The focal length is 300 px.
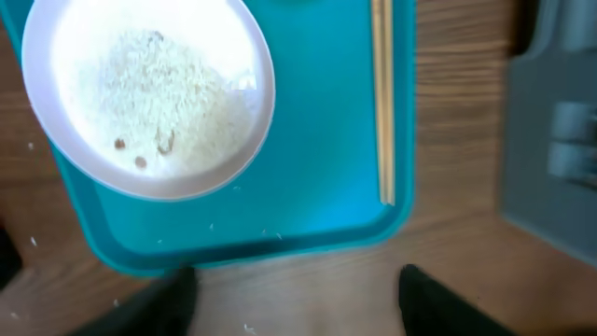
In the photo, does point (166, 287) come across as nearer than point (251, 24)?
Yes

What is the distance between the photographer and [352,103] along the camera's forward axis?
0.869 feet

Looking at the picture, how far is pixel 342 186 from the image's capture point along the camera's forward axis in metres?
0.288

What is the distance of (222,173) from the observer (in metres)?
0.268

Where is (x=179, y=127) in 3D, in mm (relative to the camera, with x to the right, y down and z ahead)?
(-100, -35, 254)

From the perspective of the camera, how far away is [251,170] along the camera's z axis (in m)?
0.278

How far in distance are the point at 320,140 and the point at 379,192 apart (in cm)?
7.8

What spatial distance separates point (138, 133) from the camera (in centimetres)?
25.3

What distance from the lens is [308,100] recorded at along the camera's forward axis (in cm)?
26.2

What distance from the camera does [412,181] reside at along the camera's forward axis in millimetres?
291

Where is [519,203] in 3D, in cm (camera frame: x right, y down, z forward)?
(20.8, 3.3, 28.4)

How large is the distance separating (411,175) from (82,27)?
11.66 inches

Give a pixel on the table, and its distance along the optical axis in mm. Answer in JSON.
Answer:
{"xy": [308, 281], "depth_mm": 321}

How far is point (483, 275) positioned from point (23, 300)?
1.590ft

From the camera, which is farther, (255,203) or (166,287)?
(255,203)

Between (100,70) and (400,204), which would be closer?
(100,70)

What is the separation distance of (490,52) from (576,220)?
15.3 centimetres

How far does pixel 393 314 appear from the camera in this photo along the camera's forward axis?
1.127 feet
